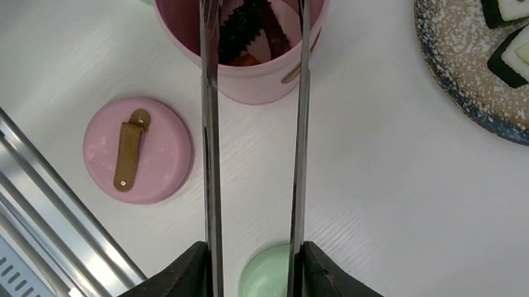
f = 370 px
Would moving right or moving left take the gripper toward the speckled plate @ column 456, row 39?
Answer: right
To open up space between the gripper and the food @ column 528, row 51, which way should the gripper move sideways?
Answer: left
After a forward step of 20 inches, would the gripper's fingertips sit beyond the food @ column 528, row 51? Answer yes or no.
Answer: Yes.
